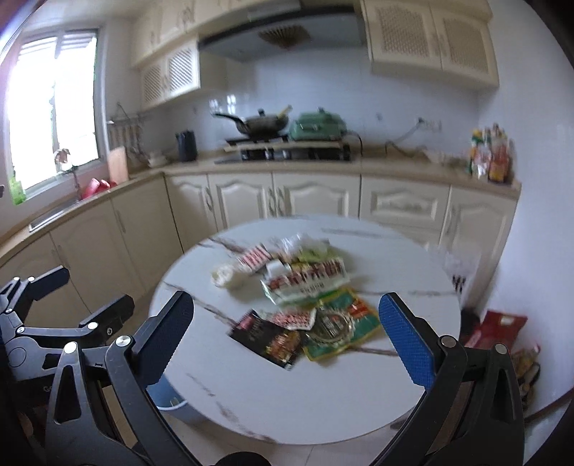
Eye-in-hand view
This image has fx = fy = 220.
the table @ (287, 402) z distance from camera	7.3 inches
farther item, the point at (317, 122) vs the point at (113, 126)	The point at (113, 126)
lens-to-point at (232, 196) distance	45.8 inches
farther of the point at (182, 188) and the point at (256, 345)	The point at (182, 188)
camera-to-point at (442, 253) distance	32.8 inches
